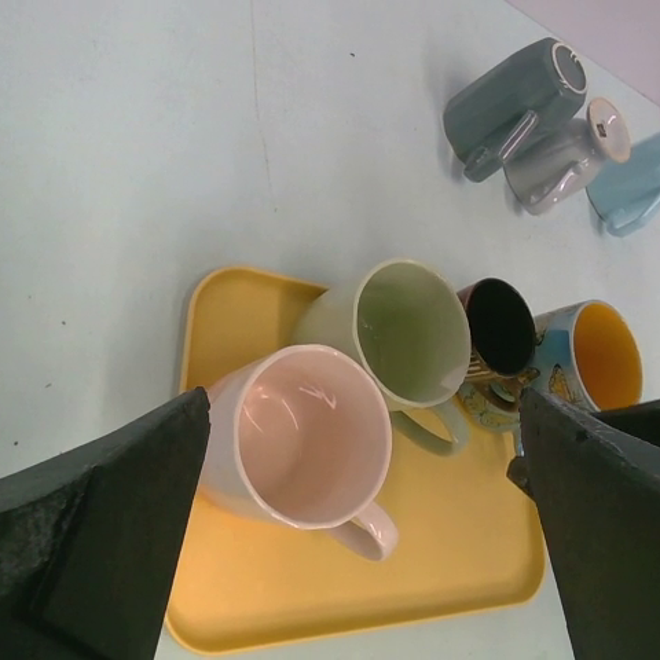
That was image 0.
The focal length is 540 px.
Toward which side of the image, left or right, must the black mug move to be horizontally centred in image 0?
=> Left.
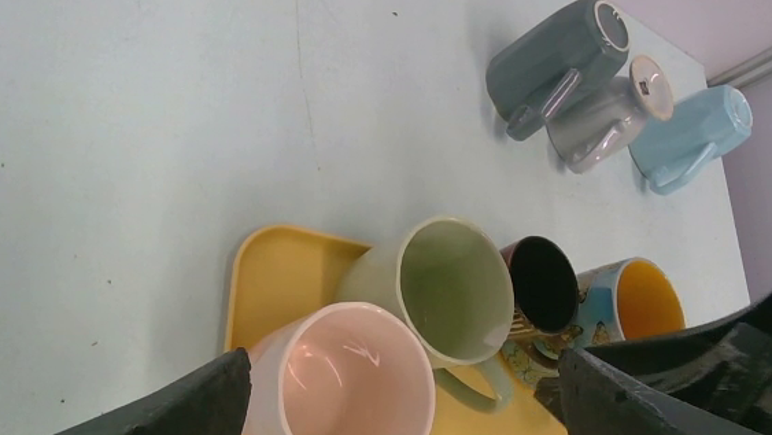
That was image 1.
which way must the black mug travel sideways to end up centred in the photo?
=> Left.
